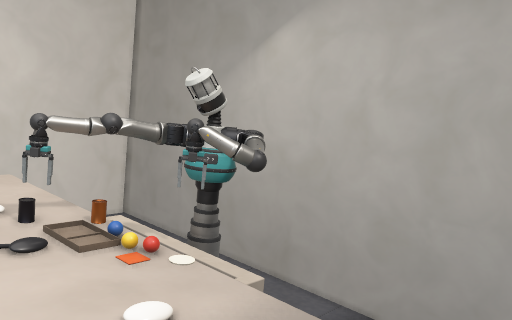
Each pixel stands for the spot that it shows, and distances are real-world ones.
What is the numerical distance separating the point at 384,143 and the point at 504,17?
933 mm

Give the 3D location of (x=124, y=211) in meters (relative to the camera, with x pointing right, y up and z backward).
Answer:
(-1.376, -0.539, -4.852)

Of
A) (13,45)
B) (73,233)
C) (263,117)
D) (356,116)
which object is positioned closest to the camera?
(73,233)

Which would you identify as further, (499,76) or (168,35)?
(168,35)

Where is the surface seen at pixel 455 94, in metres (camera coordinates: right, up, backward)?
(1.113, 0.365, -2.586)

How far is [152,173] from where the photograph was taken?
450.3 centimetres

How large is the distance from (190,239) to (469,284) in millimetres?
1579

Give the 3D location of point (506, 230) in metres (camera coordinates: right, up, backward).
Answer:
(1.316, -0.370, -2.435)

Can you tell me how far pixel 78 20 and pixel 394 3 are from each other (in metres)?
2.804

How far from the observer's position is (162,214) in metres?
4.416

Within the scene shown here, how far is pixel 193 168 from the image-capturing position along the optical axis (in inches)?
81.56

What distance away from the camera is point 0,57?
3.743 meters

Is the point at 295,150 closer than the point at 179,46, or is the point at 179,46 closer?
the point at 295,150

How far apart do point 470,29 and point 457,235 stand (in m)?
1.137

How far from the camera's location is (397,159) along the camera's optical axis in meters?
2.825

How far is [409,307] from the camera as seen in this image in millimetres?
2803

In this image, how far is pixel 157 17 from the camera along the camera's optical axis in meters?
4.373

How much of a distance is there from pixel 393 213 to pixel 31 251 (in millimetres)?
2068

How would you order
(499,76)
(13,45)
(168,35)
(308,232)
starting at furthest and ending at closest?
(168,35)
(13,45)
(308,232)
(499,76)

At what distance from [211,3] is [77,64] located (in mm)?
1374

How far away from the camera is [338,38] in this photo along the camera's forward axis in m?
3.074

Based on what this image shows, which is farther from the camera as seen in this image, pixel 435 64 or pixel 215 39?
pixel 215 39

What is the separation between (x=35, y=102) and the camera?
13.137 ft
